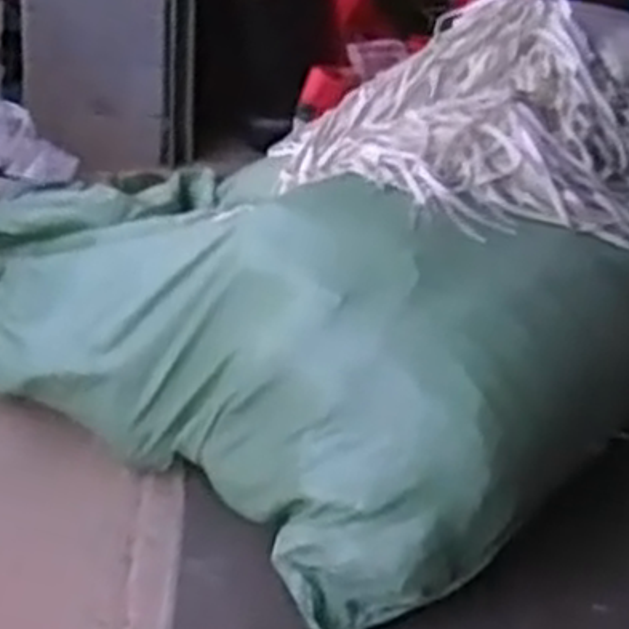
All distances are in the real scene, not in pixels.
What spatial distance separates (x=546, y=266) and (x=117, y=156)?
143.5 cm

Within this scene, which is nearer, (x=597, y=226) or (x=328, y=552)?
(x=328, y=552)

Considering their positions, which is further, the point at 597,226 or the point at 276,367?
the point at 597,226

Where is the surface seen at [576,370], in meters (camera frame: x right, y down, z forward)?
(0.306, 0.064, 1.469)

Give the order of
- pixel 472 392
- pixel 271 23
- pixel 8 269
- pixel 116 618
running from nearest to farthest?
pixel 472 392 → pixel 116 618 → pixel 8 269 → pixel 271 23

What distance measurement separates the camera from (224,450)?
146.2 centimetres

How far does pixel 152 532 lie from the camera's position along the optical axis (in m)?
1.579

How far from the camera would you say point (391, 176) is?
147.1cm

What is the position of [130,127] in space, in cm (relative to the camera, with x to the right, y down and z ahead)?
(-39.7, -40.4, 267.9)

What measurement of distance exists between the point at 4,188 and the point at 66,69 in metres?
0.617

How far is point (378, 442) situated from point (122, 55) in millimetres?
1535

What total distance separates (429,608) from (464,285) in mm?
362

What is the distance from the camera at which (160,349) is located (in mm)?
1507

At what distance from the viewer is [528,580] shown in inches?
58.93

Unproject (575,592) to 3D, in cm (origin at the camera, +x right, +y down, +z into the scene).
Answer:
(30.4, 32.2, 149.5)

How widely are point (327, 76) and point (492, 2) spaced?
691 mm

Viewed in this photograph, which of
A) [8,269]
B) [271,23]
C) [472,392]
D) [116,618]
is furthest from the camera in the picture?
[271,23]

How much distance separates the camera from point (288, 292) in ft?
4.537

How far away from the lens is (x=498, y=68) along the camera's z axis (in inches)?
69.01

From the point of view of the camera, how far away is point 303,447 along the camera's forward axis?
135.8 cm

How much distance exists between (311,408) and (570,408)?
33.6 centimetres

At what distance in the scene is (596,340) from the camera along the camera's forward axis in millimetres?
1499

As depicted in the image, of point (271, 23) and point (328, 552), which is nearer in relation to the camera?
point (328, 552)
